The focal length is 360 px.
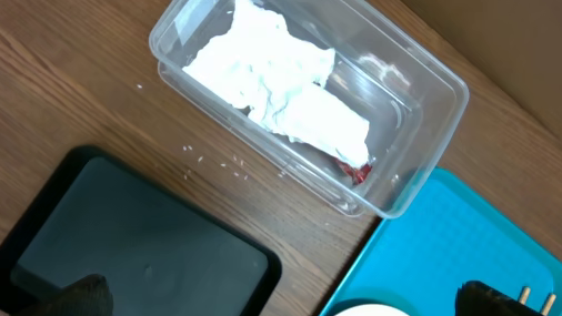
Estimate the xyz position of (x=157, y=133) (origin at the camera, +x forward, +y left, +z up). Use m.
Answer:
(0.441, 0.150, 0.030)

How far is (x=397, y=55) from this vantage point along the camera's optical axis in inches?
16.92

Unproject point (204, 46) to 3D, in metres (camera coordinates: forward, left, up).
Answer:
(0.448, 0.093, 0.138)

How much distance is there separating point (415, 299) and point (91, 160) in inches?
17.67

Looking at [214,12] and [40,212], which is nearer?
[40,212]

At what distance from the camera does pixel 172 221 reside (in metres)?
0.431

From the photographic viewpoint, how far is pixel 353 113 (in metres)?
0.428

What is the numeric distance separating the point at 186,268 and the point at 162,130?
0.556ft

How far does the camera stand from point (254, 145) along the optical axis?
0.460 metres

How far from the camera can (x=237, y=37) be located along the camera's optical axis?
0.457 metres

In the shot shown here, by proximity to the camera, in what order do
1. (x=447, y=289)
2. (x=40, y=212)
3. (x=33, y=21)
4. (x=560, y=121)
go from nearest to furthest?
1. (x=40, y=212)
2. (x=33, y=21)
3. (x=447, y=289)
4. (x=560, y=121)

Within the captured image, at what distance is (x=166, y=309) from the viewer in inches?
16.42

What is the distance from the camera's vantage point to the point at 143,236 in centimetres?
42.3

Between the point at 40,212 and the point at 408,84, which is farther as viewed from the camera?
the point at 408,84

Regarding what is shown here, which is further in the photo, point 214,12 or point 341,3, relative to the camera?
point 214,12

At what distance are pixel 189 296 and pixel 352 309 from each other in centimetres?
20.2

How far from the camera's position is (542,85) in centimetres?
48.8

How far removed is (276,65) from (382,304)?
1.111ft

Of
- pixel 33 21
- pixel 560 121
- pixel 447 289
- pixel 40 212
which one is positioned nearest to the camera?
pixel 40 212

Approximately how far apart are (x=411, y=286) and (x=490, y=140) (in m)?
0.248

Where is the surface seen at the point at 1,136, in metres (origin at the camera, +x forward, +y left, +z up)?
(0.409, 0.315, 0.024)

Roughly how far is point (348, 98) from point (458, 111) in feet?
0.459

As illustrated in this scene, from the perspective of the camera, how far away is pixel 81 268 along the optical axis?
40.6 centimetres
